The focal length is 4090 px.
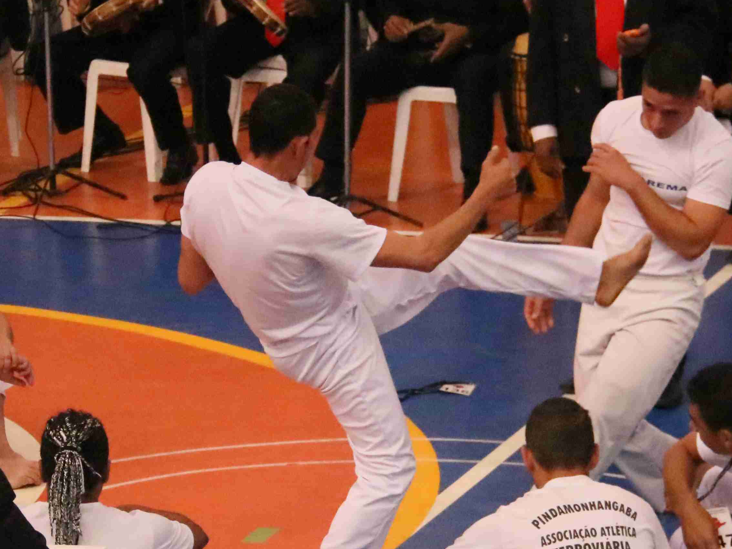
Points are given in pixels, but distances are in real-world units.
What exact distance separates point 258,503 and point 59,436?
12.5ft

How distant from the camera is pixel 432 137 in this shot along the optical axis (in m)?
24.7

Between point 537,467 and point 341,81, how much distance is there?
438 inches

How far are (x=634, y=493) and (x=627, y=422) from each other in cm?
39

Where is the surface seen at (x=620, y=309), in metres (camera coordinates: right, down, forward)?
(0.81, 0.11, 13.02)

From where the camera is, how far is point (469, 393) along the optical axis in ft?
50.7

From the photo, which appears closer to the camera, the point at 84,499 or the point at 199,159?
the point at 84,499

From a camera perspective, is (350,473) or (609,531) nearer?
(609,531)

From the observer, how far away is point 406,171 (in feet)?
74.6

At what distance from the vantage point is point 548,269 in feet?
38.7

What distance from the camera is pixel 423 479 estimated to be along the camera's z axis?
13.8m

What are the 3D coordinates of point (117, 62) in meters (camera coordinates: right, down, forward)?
(-1.33, -1.13, 21.89)

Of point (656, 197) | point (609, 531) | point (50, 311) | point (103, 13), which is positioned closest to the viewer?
point (609, 531)

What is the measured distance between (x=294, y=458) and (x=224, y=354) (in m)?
2.30

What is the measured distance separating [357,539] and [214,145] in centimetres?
1057

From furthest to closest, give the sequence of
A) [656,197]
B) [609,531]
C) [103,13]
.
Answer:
[103,13]
[656,197]
[609,531]

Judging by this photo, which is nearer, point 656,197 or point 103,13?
point 656,197

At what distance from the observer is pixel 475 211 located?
10.6 metres

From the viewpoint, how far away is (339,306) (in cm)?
1120

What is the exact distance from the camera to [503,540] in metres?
9.87

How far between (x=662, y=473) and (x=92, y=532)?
2.79 metres

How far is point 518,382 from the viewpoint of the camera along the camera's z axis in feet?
51.5

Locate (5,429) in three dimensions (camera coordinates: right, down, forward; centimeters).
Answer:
(-126, 54, 1424)
